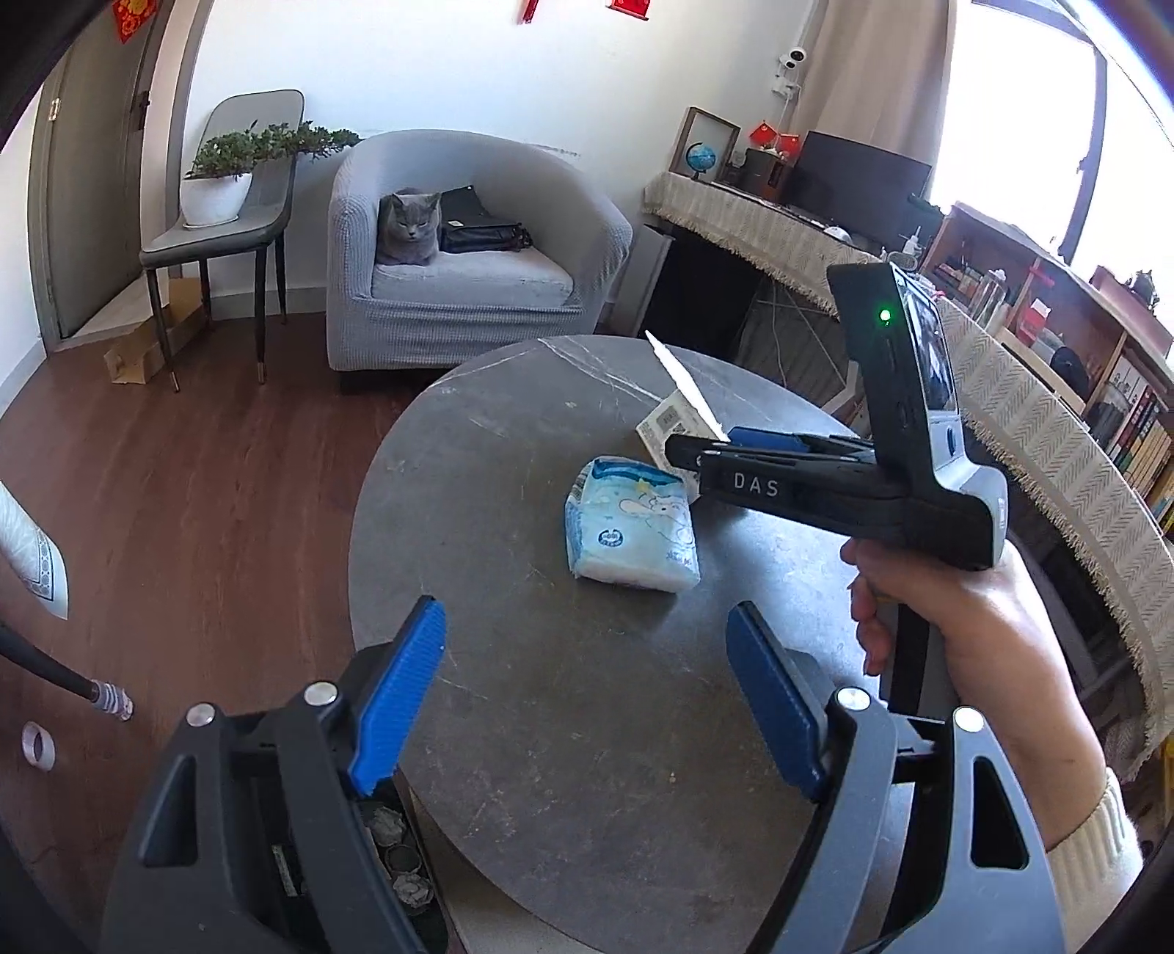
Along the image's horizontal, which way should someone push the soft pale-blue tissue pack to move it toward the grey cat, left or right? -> Left
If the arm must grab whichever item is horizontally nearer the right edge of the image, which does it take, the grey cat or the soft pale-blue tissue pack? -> The soft pale-blue tissue pack
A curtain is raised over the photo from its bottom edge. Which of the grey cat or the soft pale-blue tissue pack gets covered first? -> The soft pale-blue tissue pack
